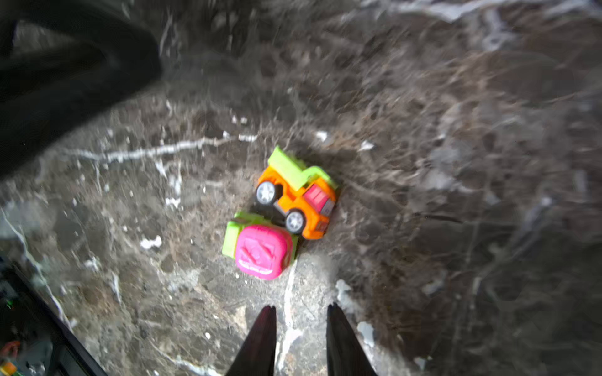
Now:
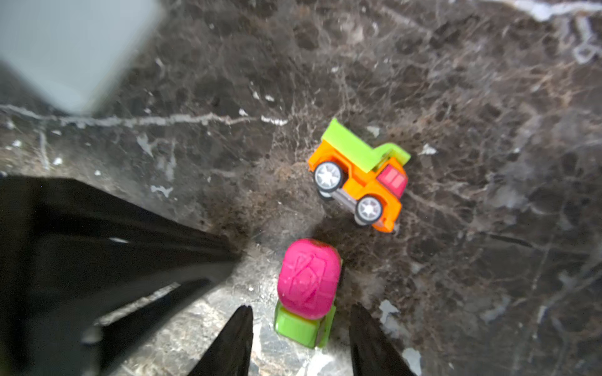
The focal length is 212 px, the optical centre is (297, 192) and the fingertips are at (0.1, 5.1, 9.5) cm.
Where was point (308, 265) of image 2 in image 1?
[258, 246]
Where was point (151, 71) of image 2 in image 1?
[163, 112]
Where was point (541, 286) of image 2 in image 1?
[474, 259]
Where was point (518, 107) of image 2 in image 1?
[439, 98]
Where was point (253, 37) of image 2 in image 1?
[230, 74]
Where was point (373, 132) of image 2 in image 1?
[321, 136]
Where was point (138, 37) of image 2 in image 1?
[153, 88]
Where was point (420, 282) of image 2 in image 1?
[367, 262]
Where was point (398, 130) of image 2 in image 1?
[341, 132]
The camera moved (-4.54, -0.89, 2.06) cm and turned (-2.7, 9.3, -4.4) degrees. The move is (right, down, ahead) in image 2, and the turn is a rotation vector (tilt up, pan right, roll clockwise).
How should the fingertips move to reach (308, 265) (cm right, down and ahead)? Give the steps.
Match in image 1: (258, 246)
Lens distortion: small
Corrected for the turn = (258, 246) rotated by (2.7, -9.3, 4.4) degrees = (218, 233)
Disparity in x = 218 - 308 = -90 px
Pixels from centre = 218 - 297 = -79 px
Depth = (focal length * move right - pixels from centre * move ahead) / disparity = (212 * (-4.54) - (-79) * 2.06) / (-90) = (-962.48 - (-162.74)) / (-90) = -799.74 / (-90) = 8.9 cm
Right of the camera: about 0.4 cm
Down from the camera: about 2.8 cm
Offset = (right, down, depth) - fingertips = (0.4, 2.8, 8.9) - (0.1, 5.1, 9.5) = (0.3, -2.3, -0.6) cm
Between the fingers? no
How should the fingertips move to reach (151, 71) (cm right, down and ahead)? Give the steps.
Match in image 1: (163, 112)
Lens distortion: small
Corrected for the turn = (163, 112) rotated by (2.7, -9.3, 4.4) degrees = (113, 76)
Disparity in x = 113 - 151 = -38 px
Pixels from centre = 113 - 297 = -184 px
Depth = (focal length * move right - pixels from centre * move ahead) / disparity = (212 * (-4.54) - (-184) * 2.06) / (-38) = (-962.48 - (-379.04)) / (-38) = -583.44 / (-38) = 15.4 cm
Right of the camera: about -10.7 cm
Down from the camera: about -8.3 cm
Offset = (right, down, depth) - fingertips = (-10.7, -8.3, 15.4) - (0.1, 5.1, 9.5) = (-10.8, -13.4, 5.9) cm
Between the fingers? no
